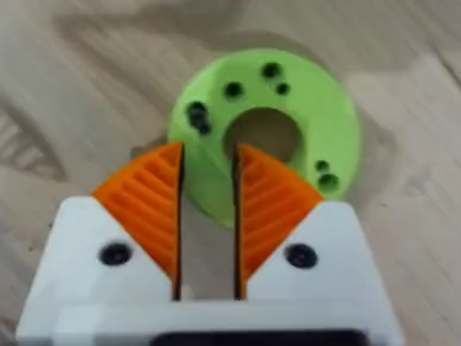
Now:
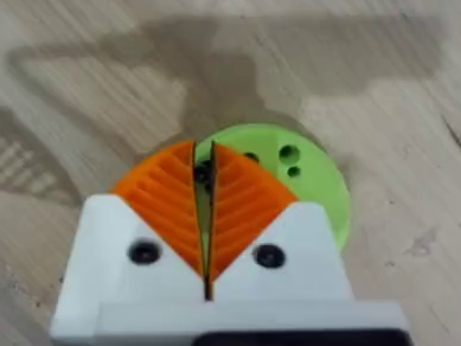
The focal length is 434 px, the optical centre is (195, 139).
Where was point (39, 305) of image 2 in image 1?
[31, 249]
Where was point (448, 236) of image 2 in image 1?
[444, 174]
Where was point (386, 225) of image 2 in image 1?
[376, 164]
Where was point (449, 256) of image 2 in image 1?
[445, 195]
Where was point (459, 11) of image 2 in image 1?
out of view
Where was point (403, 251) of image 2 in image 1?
[395, 191]
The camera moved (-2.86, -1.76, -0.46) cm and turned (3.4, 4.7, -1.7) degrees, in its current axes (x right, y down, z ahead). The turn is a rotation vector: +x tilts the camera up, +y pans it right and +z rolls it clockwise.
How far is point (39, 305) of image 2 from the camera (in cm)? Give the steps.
Same point in image 1: (31, 249)
Lens distortion: small
Corrected for the turn = (31, 249) rotated by (-3.4, -4.7, 1.7) degrees = (-18, 276)
Disparity in x = -18 - 39 = -57 px
Pixels from centre = -18 - 195 = -213 px
Depth = (focal length * move right - pixels from centre * move ahead) / disparity = (434 * (-2.86) - (-213) * (-0.46)) / (-57) = (-1241.24 - 97.98) / (-57) = -1339.22 / (-57) = 23.5 cm
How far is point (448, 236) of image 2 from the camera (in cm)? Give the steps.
Same point in image 1: (444, 174)
Lens distortion: small
Corrected for the turn = (444, 174) rotated by (-3.4, -4.7, 1.7) degrees = (399, 205)
Disparity in x = 399 - 448 = -49 px
Pixels from centre = 399 - 195 = 204 px
Depth = (focal length * move right - pixels from centre * move ahead) / disparity = (434 * (-2.86) - 204 * (-0.46)) / (-49) = (-1241.24 - (-93.84)) / (-49) = -1147.4 / (-49) = 23.4 cm
